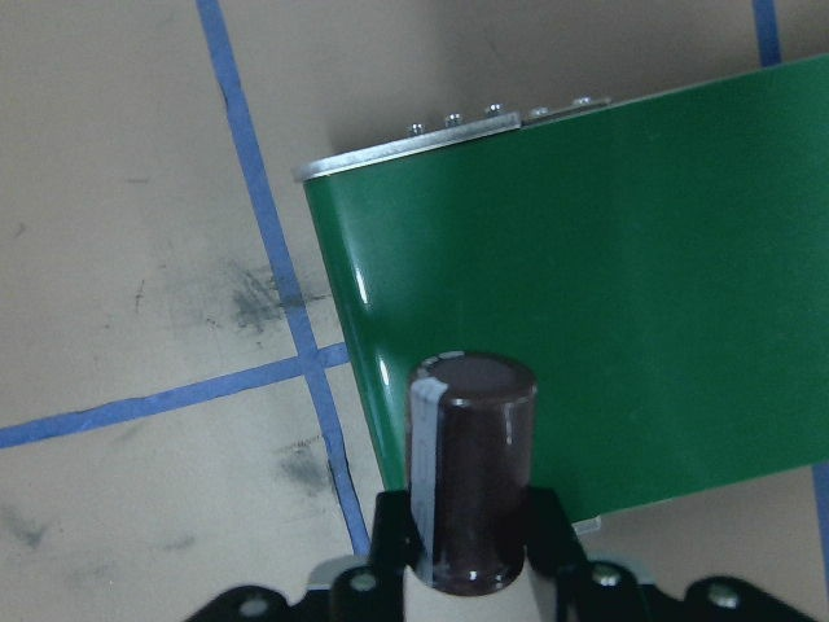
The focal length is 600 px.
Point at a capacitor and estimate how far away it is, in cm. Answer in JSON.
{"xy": [470, 414], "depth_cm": 12.7}
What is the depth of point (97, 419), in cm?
29.5
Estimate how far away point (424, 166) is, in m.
0.211
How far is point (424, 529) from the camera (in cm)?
13.8
